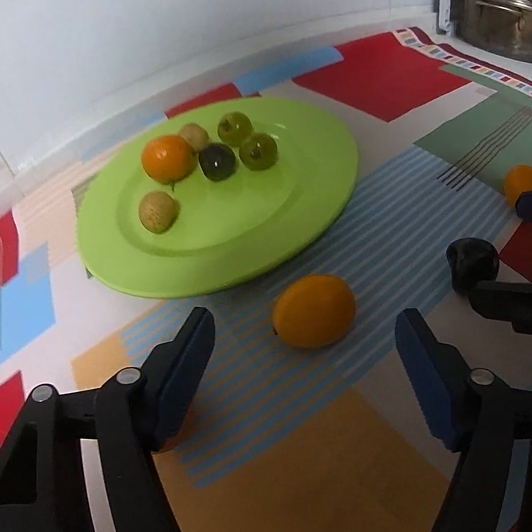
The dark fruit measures 2.6 cm across.
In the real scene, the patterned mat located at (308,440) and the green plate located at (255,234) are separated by 11.4 cm, point to point.
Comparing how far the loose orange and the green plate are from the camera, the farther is the green plate.
